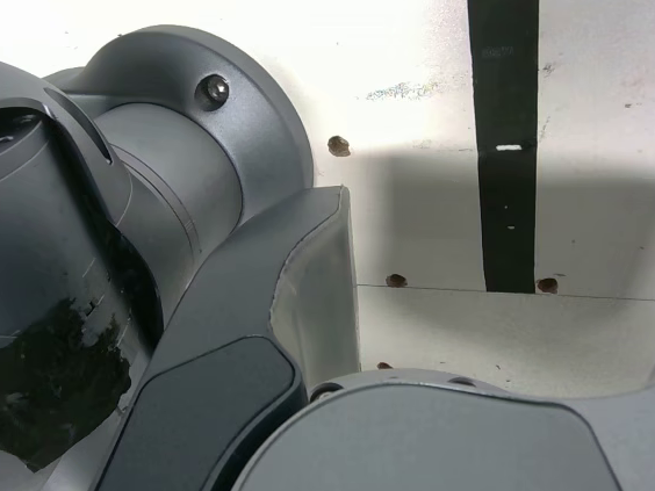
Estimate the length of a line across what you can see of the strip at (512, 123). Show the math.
Physical span ≈ 2.0 cm
Edges: (475, 123), (537, 123)
Span in the image = 537 - 475 = 62 px
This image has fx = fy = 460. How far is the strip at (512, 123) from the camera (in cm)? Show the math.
Distance from the camera = focal length · physical span / span in the image = 460 · 2.0 / 62 = 14.8 cm
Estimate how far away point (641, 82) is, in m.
0.135
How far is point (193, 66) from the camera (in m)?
0.159
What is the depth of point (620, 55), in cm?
13.2
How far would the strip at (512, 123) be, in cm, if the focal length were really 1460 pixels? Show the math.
Distance from the camera = focal length · physical span / span in the image = 1460 · 2.0 / 62 = 47.1 cm
